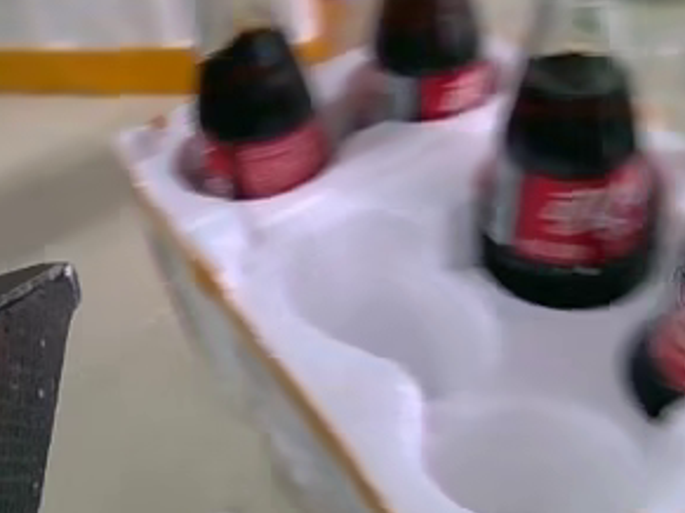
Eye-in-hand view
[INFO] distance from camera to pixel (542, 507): 0.242 meters
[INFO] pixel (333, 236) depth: 0.331 meters
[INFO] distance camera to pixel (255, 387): 0.327 meters
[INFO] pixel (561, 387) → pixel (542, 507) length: 0.058 meters
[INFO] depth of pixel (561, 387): 0.293 meters
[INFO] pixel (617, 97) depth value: 0.290 meters
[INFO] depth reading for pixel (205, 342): 0.370 meters
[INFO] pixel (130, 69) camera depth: 0.589 meters
